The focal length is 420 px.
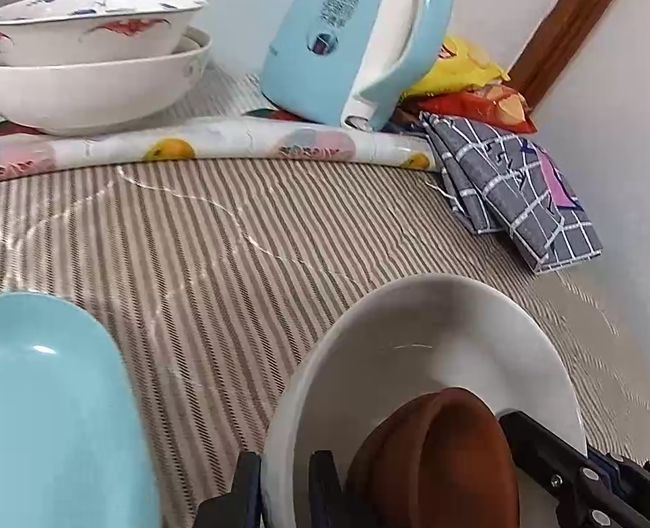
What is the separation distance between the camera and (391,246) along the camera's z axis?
1.085 ft

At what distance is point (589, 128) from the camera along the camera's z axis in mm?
585

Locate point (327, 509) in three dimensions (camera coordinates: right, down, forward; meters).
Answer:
(0.001, 0.053, 0.079)

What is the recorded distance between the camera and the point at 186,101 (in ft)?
1.203

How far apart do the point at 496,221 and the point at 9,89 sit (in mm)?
437

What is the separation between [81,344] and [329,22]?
0.335 meters

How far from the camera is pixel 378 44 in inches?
13.42

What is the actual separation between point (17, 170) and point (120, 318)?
0.464 ft

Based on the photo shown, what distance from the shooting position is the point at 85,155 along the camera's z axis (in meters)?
0.247

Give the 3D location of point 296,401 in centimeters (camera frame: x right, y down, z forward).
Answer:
(-0.6, 3.1, 8.9)

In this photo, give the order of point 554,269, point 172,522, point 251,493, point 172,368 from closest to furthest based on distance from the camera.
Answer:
point 251,493
point 172,522
point 172,368
point 554,269

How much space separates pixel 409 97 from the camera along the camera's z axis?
0.479 m

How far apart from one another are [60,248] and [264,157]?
18.2 centimetres

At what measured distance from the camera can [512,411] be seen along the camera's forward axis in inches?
5.56

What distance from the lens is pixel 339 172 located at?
1.217ft

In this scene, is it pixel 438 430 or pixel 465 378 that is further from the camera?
pixel 465 378

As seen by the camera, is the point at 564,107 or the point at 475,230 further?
the point at 564,107

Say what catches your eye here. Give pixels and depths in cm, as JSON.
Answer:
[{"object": "blue kettle", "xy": [351, 31], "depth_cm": 33.7}, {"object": "striped bed cover", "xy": [169, 240], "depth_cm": 24.5}, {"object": "stacked patterned bowls", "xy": [91, 64], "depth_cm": 20.2}, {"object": "white bowl", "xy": [459, 335], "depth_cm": 14.0}]
